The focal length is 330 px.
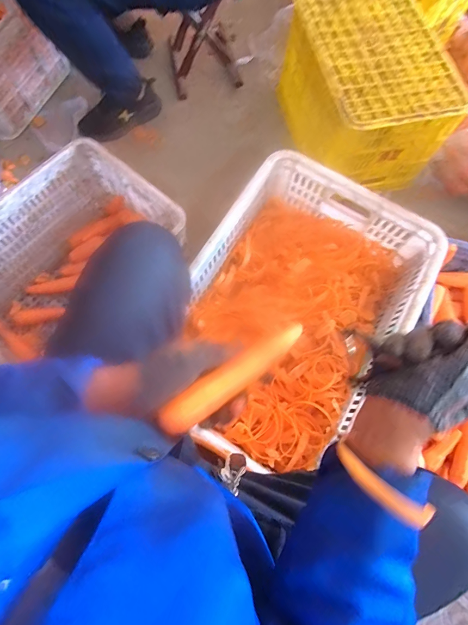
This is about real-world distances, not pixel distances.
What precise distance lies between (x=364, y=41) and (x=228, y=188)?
54.3 cm

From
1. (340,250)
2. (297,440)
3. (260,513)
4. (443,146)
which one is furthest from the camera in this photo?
(443,146)

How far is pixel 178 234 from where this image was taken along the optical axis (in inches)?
28.99

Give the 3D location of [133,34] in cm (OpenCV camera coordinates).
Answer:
(-36.6, -100.6, 116.5)

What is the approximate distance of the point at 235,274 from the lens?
0.789 m

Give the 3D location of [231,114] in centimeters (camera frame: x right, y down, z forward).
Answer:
(-1.1, -71.8, 118.2)

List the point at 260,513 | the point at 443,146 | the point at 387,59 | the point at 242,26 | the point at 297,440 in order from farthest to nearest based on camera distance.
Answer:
1. the point at 242,26
2. the point at 443,146
3. the point at 387,59
4. the point at 297,440
5. the point at 260,513

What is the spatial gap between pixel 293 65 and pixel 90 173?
772mm

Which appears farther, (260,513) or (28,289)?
(28,289)

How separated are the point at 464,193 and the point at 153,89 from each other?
1074 mm

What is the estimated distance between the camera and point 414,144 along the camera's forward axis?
922mm

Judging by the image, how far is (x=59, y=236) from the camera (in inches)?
36.08

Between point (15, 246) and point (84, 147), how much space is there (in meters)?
0.299

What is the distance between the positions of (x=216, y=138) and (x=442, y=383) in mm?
1106

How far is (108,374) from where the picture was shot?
33.8 centimetres

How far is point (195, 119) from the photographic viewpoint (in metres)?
1.166

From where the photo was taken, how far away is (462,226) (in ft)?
3.736

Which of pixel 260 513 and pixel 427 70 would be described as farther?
pixel 427 70

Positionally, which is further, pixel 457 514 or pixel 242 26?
pixel 242 26

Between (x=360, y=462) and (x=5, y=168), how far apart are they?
1300 mm

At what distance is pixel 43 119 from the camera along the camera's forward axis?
43.32 inches

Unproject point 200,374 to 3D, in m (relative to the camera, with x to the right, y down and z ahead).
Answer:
(-0.036, 0.065, 0.354)

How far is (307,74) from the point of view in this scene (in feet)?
3.356
